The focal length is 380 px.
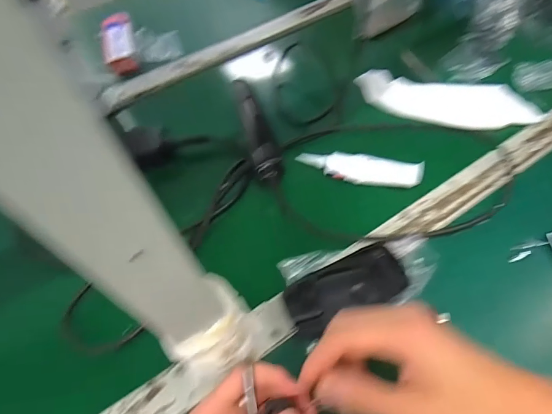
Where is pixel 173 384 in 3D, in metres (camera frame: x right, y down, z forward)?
(-0.088, 0.154, 0.341)

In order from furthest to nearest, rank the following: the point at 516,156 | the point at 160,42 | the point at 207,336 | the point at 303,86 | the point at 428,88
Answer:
1. the point at 160,42
2. the point at 303,86
3. the point at 428,88
4. the point at 516,156
5. the point at 207,336

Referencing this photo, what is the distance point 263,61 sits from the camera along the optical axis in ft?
2.025

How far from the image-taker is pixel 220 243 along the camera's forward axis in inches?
17.42

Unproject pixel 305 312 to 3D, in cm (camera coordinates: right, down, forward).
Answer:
(2.7, 9.5, 34.1)

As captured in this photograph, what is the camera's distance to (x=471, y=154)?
48.3 centimetres

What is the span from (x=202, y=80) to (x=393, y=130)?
298 mm

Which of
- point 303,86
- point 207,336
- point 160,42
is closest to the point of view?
point 207,336

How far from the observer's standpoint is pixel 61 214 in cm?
14.2

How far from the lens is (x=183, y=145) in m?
0.524

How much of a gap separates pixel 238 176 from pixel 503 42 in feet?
1.511

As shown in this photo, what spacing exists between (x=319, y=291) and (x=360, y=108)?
29.5 cm

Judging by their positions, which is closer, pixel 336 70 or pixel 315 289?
pixel 315 289

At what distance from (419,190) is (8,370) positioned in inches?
32.30

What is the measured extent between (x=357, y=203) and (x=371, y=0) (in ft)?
1.133

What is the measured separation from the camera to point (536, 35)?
592mm

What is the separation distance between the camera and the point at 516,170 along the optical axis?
404mm

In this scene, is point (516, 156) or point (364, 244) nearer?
point (364, 244)

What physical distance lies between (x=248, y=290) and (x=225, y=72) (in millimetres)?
347

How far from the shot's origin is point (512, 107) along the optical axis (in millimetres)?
482

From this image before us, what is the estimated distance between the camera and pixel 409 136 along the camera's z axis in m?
0.506

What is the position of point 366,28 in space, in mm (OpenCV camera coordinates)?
(150, -296, 622)

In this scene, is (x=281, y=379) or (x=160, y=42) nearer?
(x=281, y=379)
